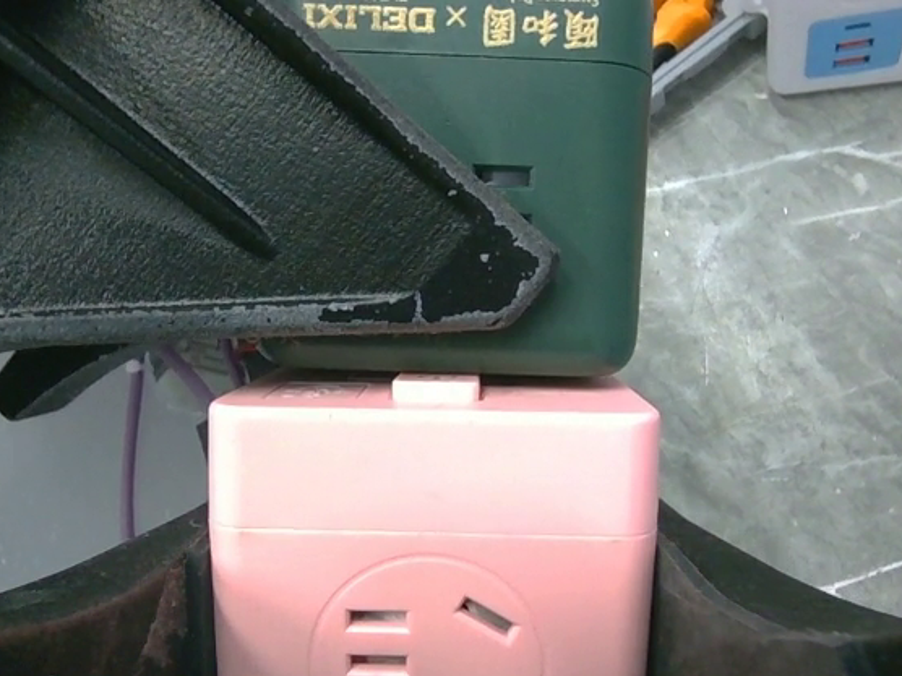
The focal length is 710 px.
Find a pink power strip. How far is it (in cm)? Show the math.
Location: (435, 501)
Edge pixels: (214, 576), (651, 576)
Apparent size = 651 − 214 = 437 px
Actual size ≈ 5.7 cm
Depth = focal length × actual size ÷ apparent size = 710 × 5.7 ÷ 437 = 9.3 cm
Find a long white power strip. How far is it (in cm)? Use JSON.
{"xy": [847, 44], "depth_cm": 27.2}
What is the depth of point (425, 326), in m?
0.090
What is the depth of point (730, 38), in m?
0.304
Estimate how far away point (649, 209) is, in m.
0.326
